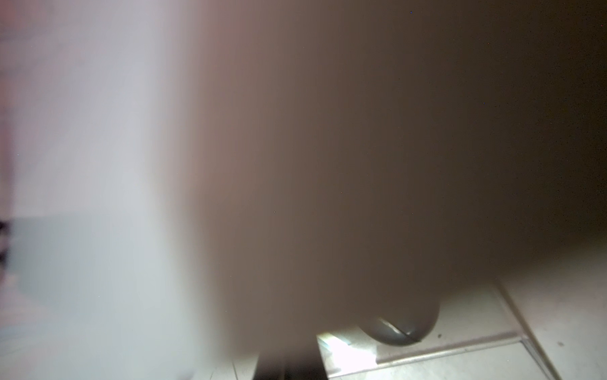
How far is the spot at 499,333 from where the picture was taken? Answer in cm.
around 11.3 cm

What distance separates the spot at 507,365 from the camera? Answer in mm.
around 111 mm

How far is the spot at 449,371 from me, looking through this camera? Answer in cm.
around 12.4 cm

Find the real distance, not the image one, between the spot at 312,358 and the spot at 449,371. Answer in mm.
around 105 mm

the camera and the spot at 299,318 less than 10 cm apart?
nope

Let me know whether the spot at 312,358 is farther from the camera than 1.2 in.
yep

